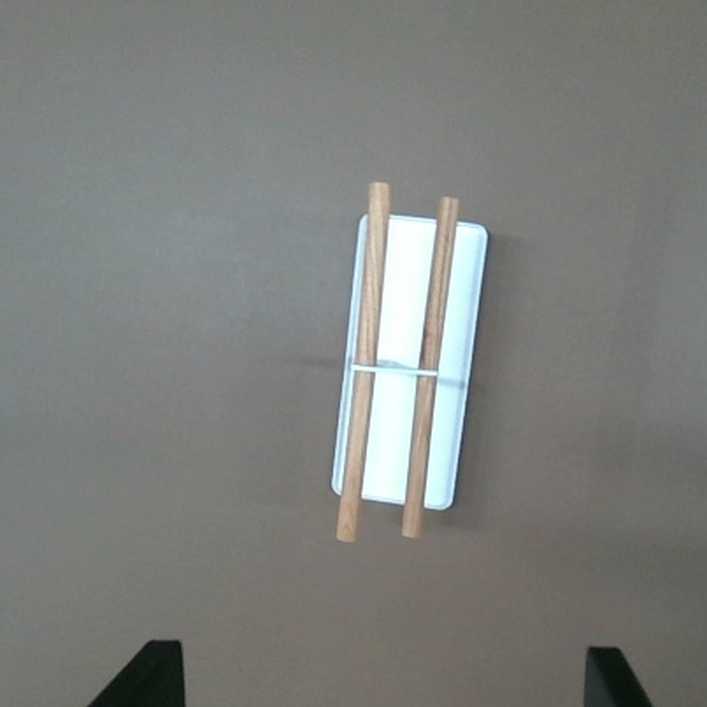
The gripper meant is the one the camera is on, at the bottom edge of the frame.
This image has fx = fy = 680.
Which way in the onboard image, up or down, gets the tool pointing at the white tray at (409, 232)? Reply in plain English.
Per the wrist feed, pointing the jaws at the white tray at (409, 232) needs a move up.
